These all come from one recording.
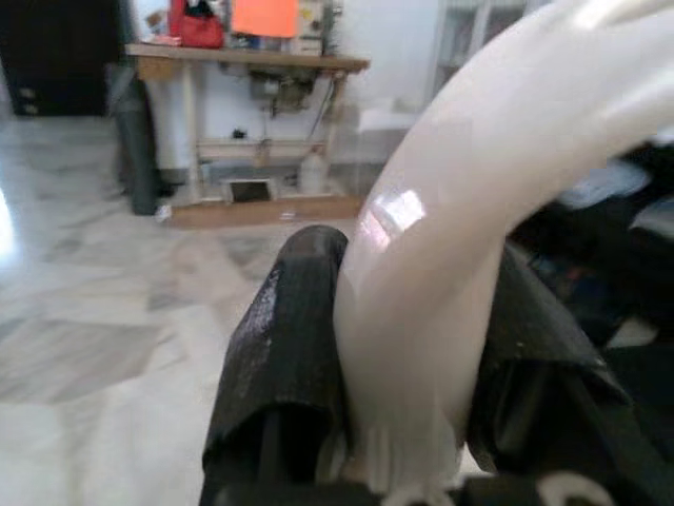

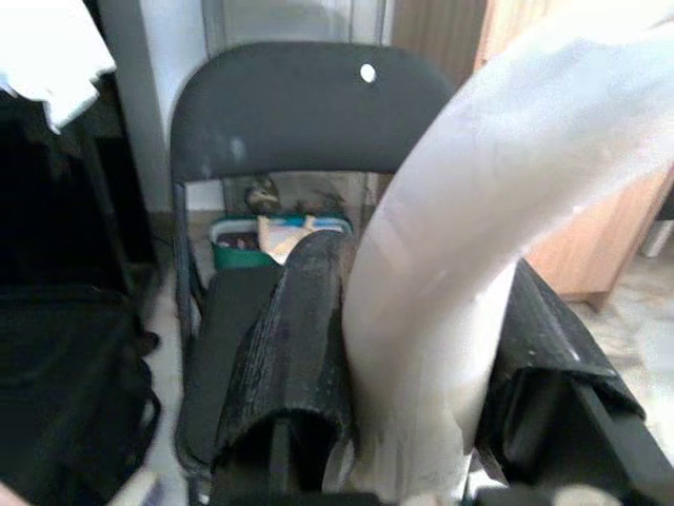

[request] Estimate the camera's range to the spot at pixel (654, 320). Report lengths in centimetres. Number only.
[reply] 119.0
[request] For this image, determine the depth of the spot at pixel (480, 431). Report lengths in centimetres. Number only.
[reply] 6.6
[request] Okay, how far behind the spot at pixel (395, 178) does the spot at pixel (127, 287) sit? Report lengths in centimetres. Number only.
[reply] 87.7
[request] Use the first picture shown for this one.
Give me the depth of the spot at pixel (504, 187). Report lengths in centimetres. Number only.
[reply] 6.0
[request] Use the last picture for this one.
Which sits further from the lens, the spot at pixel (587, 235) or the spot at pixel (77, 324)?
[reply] spot at pixel (587, 235)
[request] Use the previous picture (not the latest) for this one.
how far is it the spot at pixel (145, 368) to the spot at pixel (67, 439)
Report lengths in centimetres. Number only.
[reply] 21.9
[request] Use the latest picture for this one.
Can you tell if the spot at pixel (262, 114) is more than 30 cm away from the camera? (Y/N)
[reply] Y.
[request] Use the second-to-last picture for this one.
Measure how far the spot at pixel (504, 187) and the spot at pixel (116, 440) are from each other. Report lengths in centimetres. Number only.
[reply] 106.2
